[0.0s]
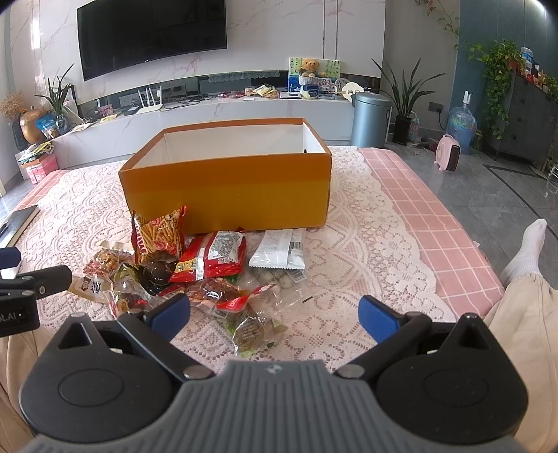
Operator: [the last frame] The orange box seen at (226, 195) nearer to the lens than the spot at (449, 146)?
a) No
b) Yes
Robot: b
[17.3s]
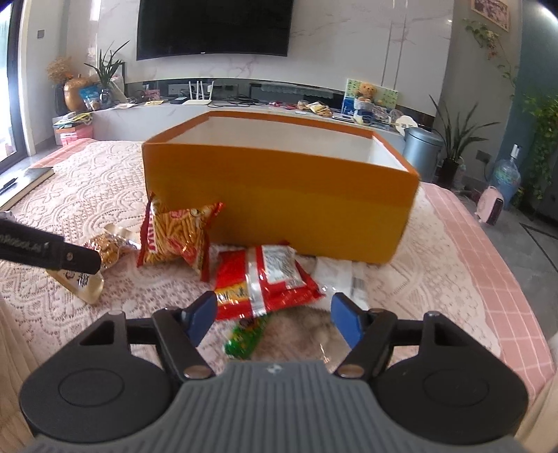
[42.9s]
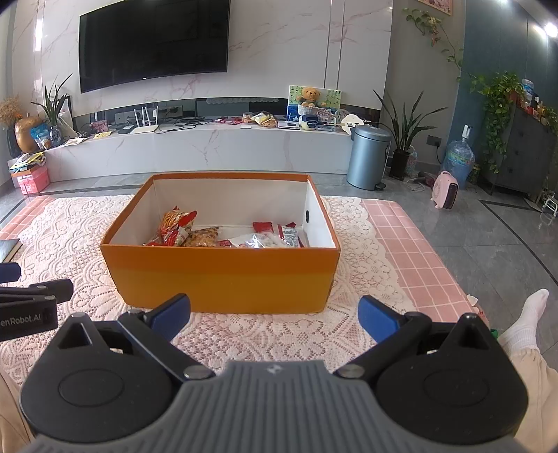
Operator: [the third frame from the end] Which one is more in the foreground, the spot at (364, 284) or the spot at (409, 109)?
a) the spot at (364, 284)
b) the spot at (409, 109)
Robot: a
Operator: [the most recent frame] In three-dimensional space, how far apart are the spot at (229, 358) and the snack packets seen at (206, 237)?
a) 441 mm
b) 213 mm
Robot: b
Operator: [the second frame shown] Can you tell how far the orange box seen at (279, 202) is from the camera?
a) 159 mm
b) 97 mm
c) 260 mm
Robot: c
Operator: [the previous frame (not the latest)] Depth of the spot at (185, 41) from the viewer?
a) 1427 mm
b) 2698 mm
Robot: a
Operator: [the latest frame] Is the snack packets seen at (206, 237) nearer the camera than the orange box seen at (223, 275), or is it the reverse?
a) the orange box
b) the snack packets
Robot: a
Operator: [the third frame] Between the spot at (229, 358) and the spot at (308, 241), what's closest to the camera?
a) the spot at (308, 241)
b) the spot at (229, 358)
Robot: b
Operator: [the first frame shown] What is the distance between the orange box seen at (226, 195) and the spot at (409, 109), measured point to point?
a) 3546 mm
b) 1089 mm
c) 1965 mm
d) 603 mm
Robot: c
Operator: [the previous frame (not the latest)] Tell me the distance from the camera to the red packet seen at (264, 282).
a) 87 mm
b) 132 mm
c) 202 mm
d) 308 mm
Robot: c
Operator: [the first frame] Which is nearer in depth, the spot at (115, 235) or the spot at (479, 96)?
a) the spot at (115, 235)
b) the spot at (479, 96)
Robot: a
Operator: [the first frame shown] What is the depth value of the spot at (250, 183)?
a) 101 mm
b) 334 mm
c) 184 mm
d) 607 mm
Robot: b
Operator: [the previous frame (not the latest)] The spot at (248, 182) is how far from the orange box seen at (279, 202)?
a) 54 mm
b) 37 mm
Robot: b
